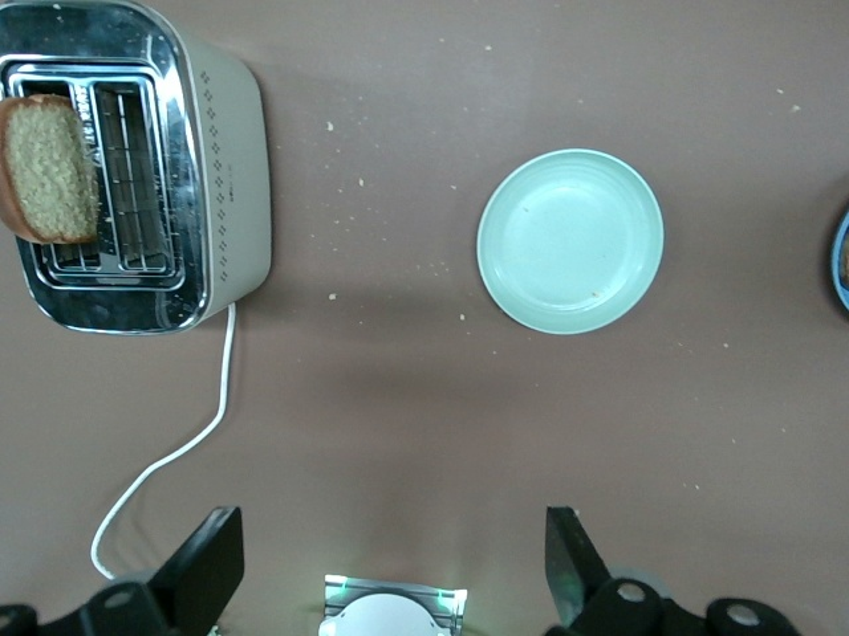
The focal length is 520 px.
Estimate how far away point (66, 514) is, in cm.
68.5
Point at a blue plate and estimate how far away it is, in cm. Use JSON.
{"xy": [571, 235], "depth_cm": 56.1}
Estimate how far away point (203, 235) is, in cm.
40.1
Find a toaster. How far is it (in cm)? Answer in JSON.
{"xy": [169, 109], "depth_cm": 37.0}
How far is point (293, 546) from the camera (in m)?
0.691
